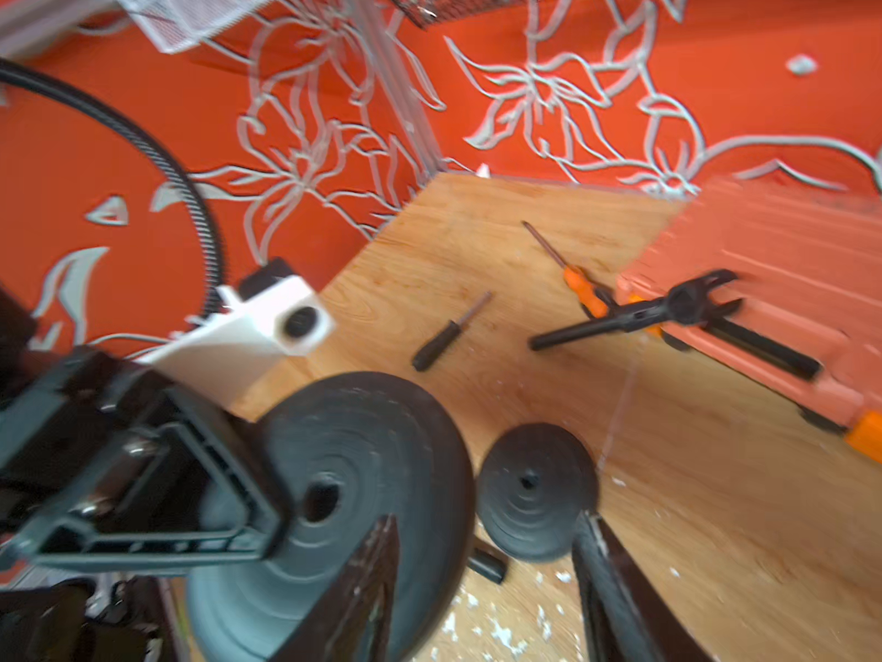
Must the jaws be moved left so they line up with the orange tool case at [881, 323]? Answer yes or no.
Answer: no
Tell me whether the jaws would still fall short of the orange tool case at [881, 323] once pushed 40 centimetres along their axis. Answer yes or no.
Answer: no
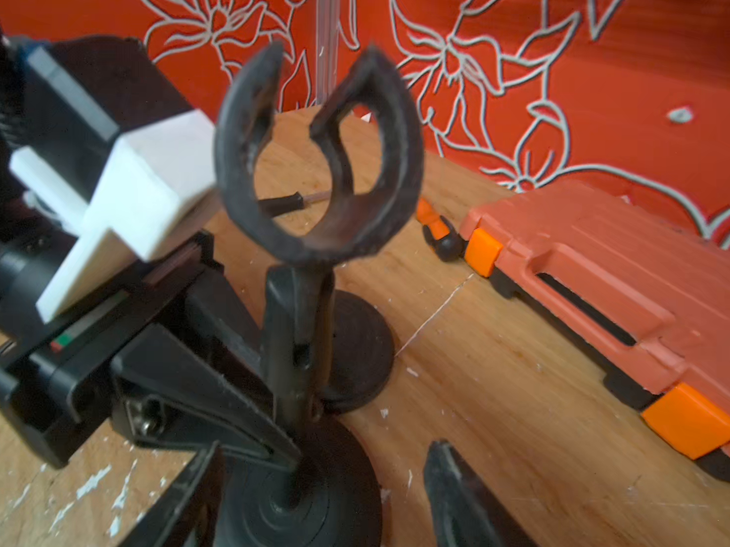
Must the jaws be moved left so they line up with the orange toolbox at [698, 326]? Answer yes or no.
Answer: no
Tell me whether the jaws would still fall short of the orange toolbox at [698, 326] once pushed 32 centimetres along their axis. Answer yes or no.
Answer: no
